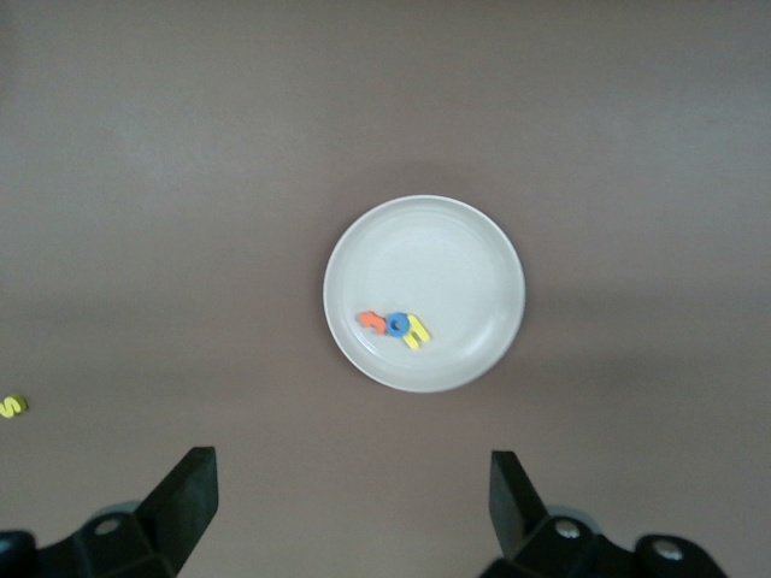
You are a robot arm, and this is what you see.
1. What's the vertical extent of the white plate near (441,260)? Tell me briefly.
As it sits, the white plate near (441,260) is 1.8cm tall.
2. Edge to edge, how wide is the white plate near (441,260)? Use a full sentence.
The width across the white plate near (441,260) works out to 19.7cm.
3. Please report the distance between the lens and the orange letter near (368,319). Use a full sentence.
Along the camera's viewing axis, the orange letter near (368,319) is 48.0cm out.
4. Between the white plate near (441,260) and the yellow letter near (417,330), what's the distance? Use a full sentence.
A string stretched from the white plate near (441,260) to the yellow letter near (417,330) would measure 7.6cm.
